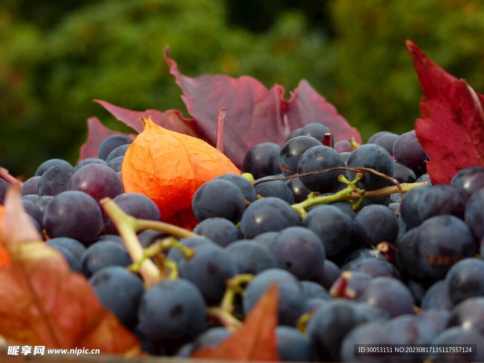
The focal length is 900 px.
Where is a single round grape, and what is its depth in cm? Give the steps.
Location: (172, 313)
Endpoints: (146, 338), (196, 288)
Apparent span = √((196 - 146)² + (338 - 288)²) = 71 px
Real span ≈ 1.6 cm
Distance from the camera = focal length × real span / apparent span = 900 × 1.6 / 71 = 20.3 cm
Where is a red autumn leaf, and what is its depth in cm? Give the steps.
Location: (253, 109)
Endpoints: (182, 98), (359, 134)
Apparent span = √((359 - 182)² + (134 - 98)²) = 181 px
Real span ≈ 7.3 cm
Distance from the camera = focal length × real span / apparent span = 900 × 7.3 / 181 = 36.3 cm
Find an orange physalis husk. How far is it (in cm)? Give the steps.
Location: (171, 170)
Endpoints: (125, 152), (221, 190)
Apparent span = √((221 - 125)² + (190 - 152)²) = 103 px
Real span ≈ 3.2 cm
Distance from the camera = focal length × real span / apparent span = 900 × 3.2 / 103 = 28.0 cm
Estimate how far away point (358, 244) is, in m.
0.248
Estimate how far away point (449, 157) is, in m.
0.253
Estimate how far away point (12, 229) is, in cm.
18.9
